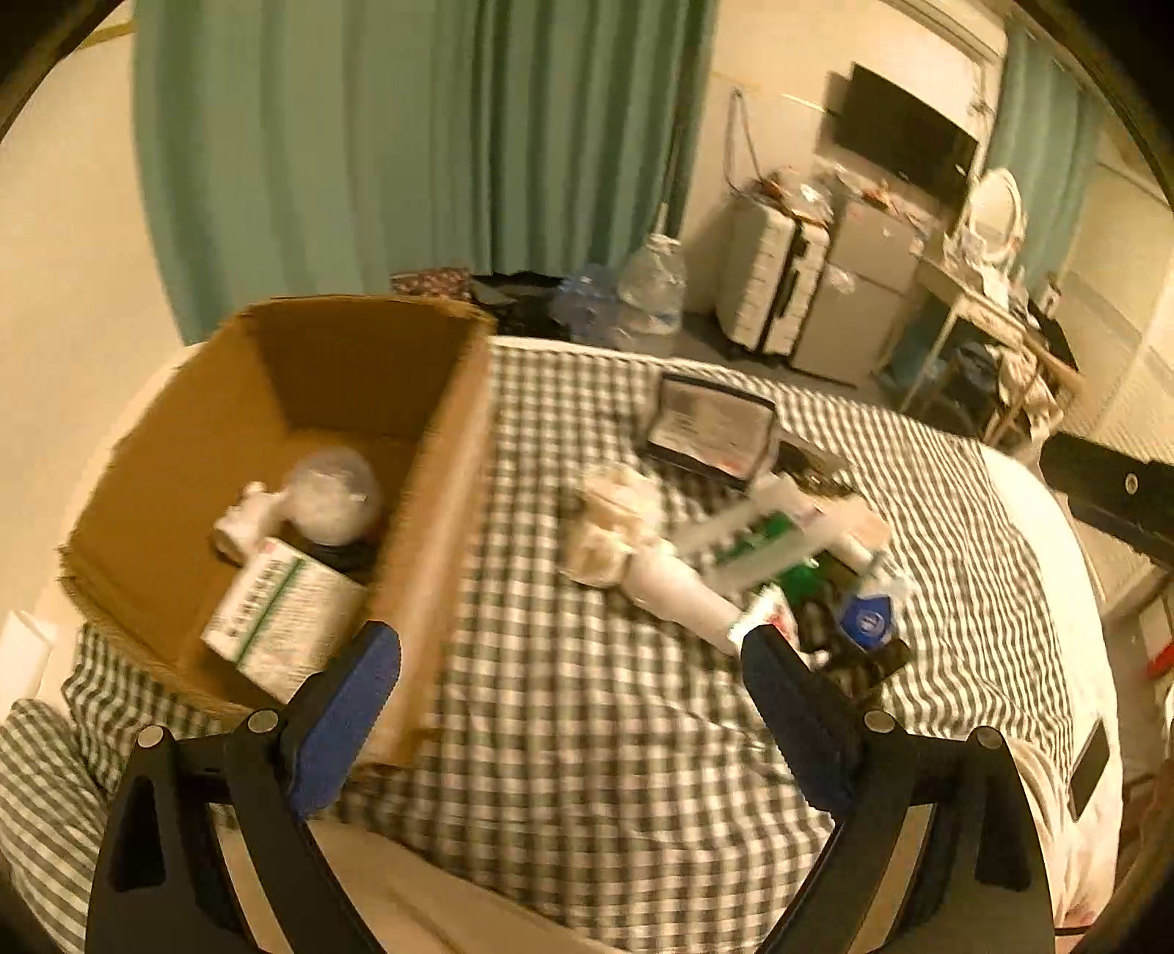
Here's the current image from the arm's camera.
Operator: What translation vector, in mm, points from the camera to the white tube? Axes: x right, y down, z forward.
Robot: (73, 61, 293)
Operator: Camera-frame coordinates of the crumpled tissue (x right, y down, z forward), in mm?
Robot: (30, 15, 320)
